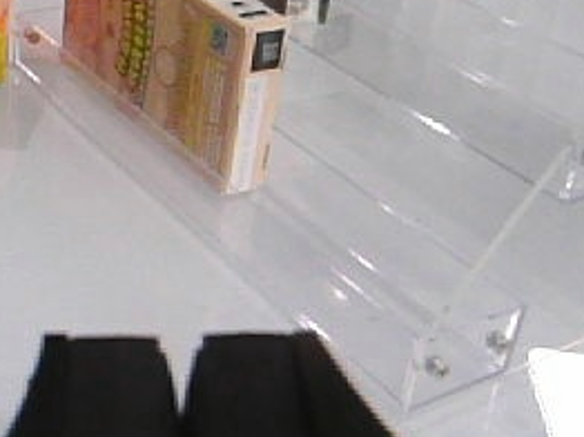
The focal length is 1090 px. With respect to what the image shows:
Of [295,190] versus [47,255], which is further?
[295,190]

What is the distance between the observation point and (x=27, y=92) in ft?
1.841

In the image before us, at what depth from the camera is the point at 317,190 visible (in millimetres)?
521

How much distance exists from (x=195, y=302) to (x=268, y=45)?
0.372 feet

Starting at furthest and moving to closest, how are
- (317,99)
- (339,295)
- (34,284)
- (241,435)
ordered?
(317,99)
(339,295)
(34,284)
(241,435)

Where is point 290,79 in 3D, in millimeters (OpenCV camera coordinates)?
(0, -79, 622)

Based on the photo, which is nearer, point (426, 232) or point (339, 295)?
point (339, 295)

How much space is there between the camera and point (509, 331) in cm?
44.7

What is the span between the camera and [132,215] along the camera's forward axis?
0.479 m

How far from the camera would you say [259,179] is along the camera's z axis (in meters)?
0.504

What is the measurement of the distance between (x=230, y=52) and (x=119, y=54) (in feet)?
0.311

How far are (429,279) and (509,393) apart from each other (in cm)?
7.1

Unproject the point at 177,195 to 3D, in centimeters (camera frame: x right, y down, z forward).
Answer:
(-5.2, -1.0, 49.6)

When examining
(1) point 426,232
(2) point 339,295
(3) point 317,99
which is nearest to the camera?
(2) point 339,295

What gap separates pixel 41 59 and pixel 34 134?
8.0 centimetres

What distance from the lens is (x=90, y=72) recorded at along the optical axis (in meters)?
0.561

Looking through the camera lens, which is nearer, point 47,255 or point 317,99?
point 47,255

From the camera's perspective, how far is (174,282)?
441mm

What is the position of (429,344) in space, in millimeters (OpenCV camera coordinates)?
(51, 47, 433)

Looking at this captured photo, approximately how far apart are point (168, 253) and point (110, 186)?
5.6 cm

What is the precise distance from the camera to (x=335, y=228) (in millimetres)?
497

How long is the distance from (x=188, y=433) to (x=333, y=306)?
349 millimetres

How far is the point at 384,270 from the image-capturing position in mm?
474
